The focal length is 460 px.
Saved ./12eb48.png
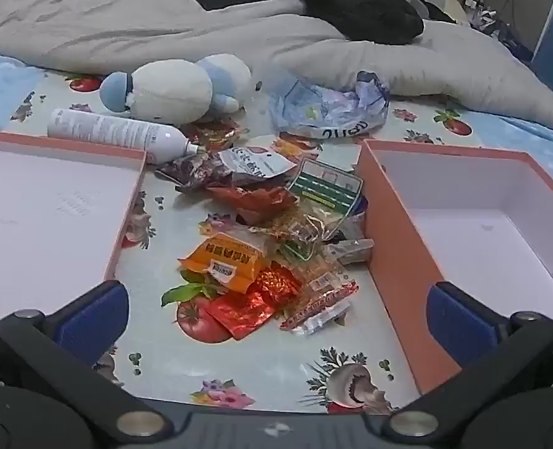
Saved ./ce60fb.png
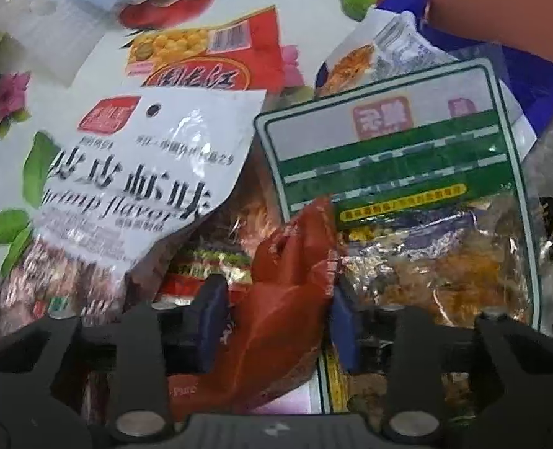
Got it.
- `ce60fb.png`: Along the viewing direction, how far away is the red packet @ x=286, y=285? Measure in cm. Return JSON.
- {"value_cm": 14.5}
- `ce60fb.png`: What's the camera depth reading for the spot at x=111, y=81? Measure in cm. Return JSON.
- {"value_cm": 25.0}
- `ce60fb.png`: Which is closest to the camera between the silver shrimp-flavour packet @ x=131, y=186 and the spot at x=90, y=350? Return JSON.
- {"value": "spot at x=90, y=350"}
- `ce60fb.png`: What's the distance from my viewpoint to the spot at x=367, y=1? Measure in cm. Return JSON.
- {"value_cm": 26.0}
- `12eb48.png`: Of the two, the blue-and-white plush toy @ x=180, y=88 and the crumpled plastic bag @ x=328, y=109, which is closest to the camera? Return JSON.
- {"value": "blue-and-white plush toy"}
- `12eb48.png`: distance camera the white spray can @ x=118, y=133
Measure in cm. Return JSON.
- {"value_cm": 63.8}
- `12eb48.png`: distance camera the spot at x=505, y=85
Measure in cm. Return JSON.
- {"value_cm": 102.2}
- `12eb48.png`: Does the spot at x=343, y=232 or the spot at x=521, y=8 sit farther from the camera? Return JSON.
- {"value": "spot at x=521, y=8"}
